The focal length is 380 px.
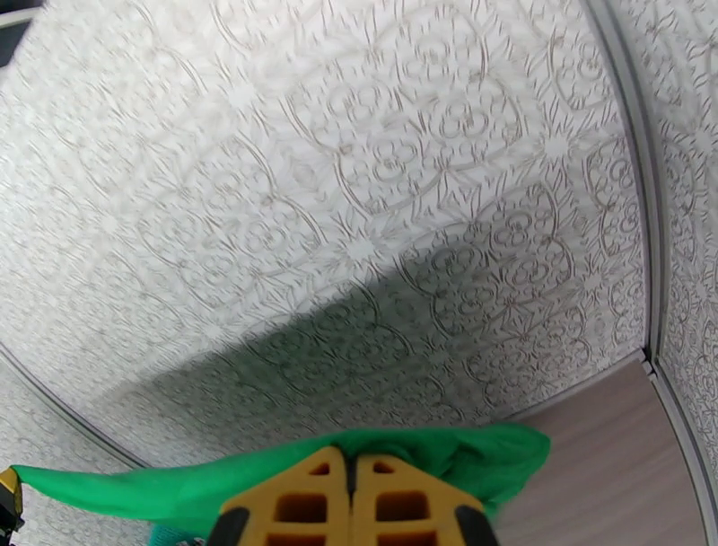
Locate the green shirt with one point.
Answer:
(449, 458)

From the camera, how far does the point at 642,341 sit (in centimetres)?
50.9

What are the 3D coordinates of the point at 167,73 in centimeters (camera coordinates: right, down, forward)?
(-18.5, -19.6, 28.7)

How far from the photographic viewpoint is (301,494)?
0.067 meters

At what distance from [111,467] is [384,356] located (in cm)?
80.3

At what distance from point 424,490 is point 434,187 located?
1.094 ft

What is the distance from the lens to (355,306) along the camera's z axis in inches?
18.07

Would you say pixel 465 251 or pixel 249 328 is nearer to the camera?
pixel 465 251

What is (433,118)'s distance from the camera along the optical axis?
0.324 m

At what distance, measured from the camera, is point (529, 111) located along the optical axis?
0.314 meters

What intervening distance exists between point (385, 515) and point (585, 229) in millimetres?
429

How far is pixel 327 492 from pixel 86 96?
436mm

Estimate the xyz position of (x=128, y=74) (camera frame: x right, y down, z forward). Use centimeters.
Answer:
(-23.3, -20.3, 28.2)

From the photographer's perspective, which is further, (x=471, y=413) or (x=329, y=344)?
(x=471, y=413)

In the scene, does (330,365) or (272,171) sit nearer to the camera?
(272,171)

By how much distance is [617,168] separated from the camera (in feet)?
1.114

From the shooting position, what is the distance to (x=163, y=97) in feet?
0.991

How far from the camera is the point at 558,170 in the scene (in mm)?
348
